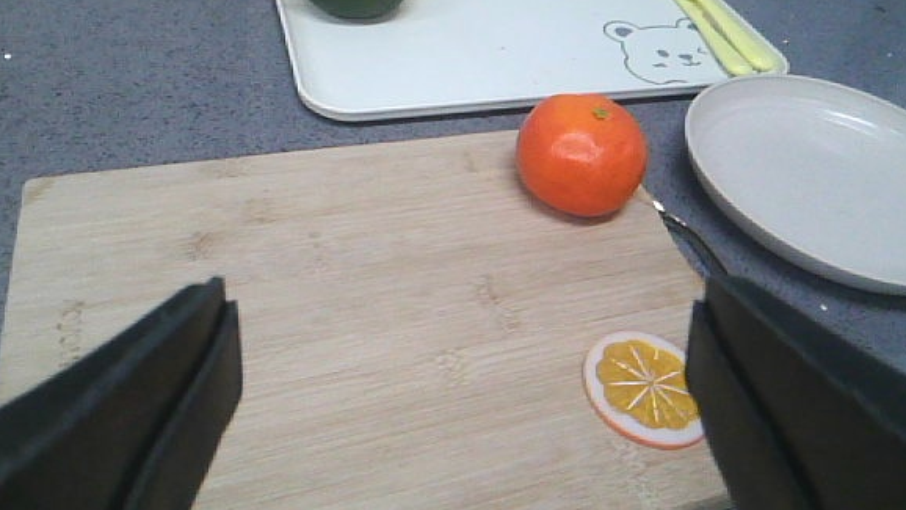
### How far away along the pointing direction is the orange at (580, 145) from the gripper fingertips?
A: 11.0 in
B: 16.0 in
C: 34.0 in
D: 23.3 in
A

### i need the depth for the wooden cutting board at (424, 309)
A: 14.2 in
B: 66.1 in
C: 30.6 in
A

### gripper to the wooden cutting board: go left or go right?
A: left
B: right
A

### Is the orange at (580, 145) located at the right of the gripper, in this picture?
A: Yes
B: No
A

